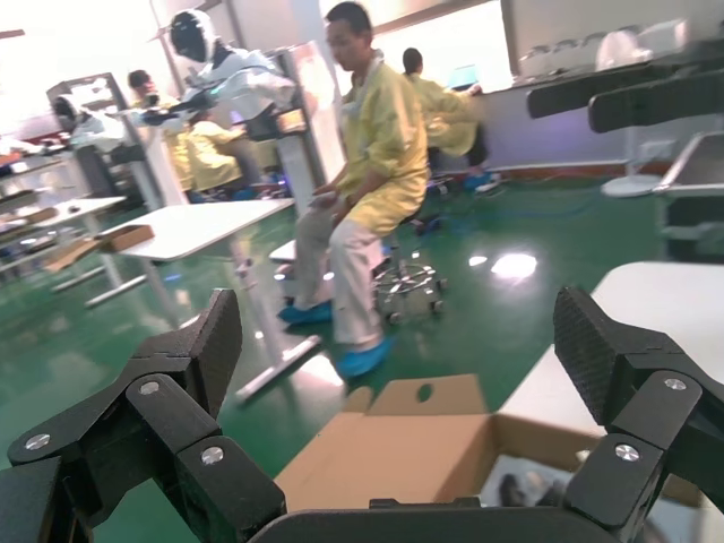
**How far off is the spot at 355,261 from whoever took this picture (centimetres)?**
The spot at 355,261 is at a depth of 191.5 cm.

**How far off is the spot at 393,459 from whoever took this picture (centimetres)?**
The spot at 393,459 is at a depth of 48.9 cm.

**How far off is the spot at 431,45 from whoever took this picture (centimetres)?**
The spot at 431,45 is at a depth of 414.4 cm.

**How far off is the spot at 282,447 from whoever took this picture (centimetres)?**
The spot at 282,447 is at a depth of 180.1 cm.

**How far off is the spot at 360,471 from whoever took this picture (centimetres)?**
The spot at 360,471 is at a depth of 49.7 cm.

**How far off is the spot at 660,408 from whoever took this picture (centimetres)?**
The spot at 660,408 is at a depth of 9.5 cm.

